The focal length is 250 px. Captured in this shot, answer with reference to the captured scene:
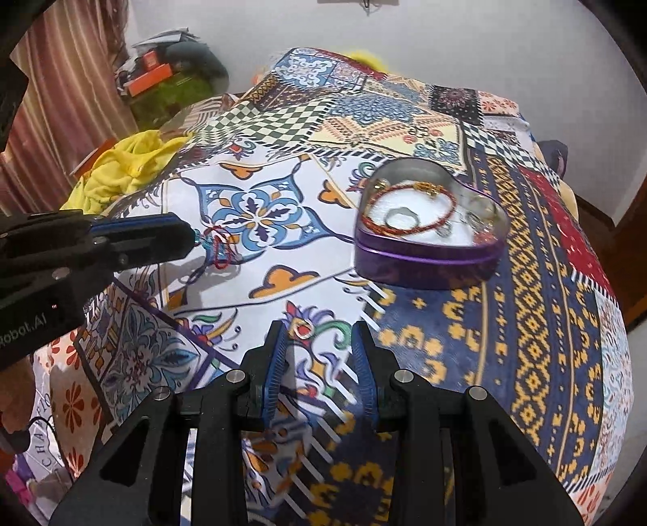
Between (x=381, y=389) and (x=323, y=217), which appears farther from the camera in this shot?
(x=323, y=217)

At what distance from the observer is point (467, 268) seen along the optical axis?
0.383 ft

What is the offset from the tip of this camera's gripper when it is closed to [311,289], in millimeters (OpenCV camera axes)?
(-3, -24, 16)

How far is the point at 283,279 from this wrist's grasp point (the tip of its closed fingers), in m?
0.041

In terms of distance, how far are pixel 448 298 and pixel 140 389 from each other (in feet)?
0.564

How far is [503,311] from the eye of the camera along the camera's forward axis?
11.3cm

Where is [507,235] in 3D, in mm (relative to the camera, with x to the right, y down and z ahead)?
(109, -18, 110)

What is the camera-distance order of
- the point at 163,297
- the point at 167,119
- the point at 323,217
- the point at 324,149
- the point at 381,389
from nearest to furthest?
the point at 381,389
the point at 163,297
the point at 323,217
the point at 324,149
the point at 167,119

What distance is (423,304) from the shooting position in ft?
0.417

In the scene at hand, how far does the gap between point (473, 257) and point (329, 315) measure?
0.273ft

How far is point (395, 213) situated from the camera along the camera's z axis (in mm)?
146

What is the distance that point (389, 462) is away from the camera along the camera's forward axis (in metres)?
0.082

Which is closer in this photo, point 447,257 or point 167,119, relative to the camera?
point 447,257

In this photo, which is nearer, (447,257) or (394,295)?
(447,257)

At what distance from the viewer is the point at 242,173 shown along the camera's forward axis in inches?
8.37

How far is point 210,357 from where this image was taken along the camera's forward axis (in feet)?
0.370

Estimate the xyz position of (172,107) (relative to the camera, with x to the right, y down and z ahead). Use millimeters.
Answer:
(-759, -856, 968)

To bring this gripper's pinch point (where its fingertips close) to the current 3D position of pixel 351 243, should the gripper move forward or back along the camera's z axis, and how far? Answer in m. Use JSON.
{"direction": "forward", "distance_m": 0.035}

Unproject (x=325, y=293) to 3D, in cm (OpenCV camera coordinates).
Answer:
(0.6, 1.5, 14.2)

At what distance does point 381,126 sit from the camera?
0.238 metres

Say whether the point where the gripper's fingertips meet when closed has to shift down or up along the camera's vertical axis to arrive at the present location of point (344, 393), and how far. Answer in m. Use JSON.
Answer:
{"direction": "down", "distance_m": 0.023}

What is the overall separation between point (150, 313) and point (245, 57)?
1699 millimetres

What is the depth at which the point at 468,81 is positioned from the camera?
0.822 meters

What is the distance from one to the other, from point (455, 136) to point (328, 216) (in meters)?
0.197

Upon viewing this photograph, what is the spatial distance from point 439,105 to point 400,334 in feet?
2.194

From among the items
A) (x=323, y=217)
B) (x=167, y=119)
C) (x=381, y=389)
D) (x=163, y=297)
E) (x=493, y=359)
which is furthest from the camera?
(x=167, y=119)

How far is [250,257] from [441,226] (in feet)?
0.391
